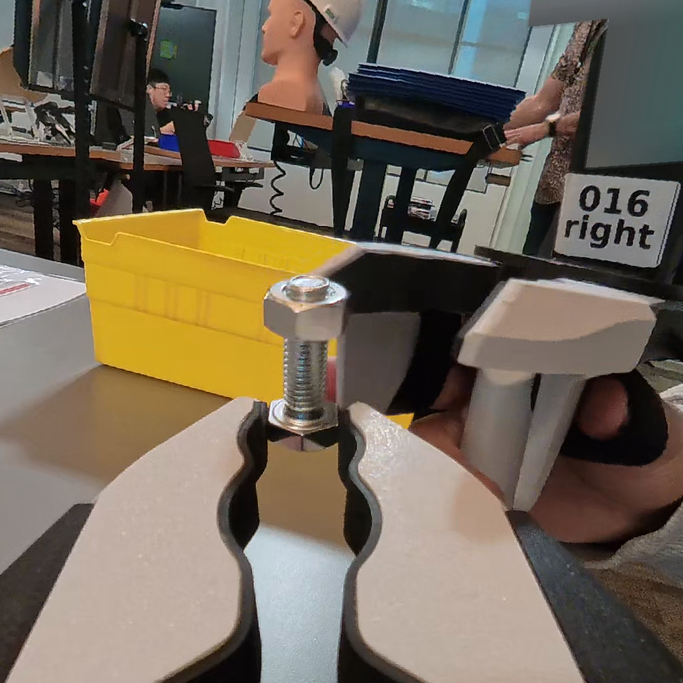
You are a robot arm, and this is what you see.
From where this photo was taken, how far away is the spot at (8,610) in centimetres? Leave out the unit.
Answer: 6.8
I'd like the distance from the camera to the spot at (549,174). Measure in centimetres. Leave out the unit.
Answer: 293.7
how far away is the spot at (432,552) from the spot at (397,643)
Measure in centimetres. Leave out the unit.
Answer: 1.8
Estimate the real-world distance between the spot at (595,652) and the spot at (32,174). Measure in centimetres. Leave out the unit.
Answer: 281.3
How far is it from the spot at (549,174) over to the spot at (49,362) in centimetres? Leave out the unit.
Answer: 285.5
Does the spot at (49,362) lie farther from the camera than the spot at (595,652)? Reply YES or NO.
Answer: YES
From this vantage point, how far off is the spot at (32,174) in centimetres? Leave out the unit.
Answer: 246.7
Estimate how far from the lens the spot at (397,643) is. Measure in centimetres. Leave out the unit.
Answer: 6.7
